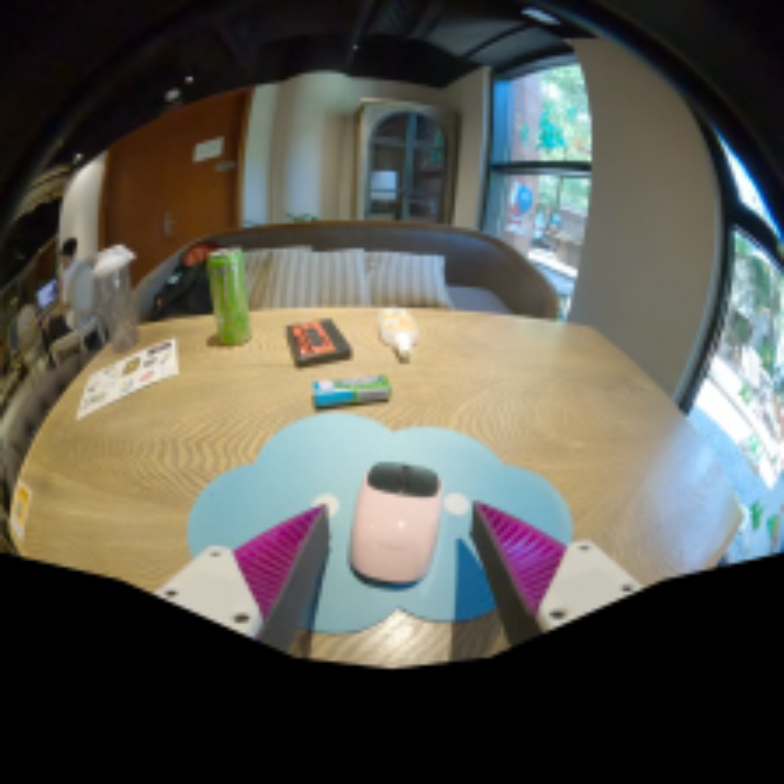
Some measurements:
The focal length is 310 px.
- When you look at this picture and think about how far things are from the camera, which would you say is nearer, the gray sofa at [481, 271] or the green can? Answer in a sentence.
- The green can is in front.
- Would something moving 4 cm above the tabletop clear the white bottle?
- Yes.
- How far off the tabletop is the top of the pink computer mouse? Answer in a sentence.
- It reaches 3.9 cm.
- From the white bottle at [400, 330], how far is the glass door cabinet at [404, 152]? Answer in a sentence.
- I'd say 240.2 cm.
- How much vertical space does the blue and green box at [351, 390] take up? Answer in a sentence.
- I'd say 2.2 cm.
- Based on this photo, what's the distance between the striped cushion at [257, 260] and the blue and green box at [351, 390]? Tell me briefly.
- About 121.7 cm apart.
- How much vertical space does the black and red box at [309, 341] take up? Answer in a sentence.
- It's 1.7 cm tall.
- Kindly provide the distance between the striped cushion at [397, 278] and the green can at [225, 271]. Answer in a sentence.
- My estimate is 90.8 cm.
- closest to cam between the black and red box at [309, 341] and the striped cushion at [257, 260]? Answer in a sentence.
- It's the black and red box.
